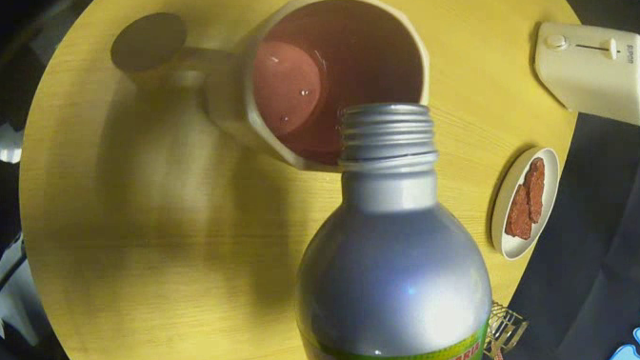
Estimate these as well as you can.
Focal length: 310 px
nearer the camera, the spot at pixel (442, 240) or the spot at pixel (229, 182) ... spot at pixel (442, 240)
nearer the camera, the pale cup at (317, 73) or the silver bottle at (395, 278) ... silver bottle
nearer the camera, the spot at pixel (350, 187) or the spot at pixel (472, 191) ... spot at pixel (350, 187)
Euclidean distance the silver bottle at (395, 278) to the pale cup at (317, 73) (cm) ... 18
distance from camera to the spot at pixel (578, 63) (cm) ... 30
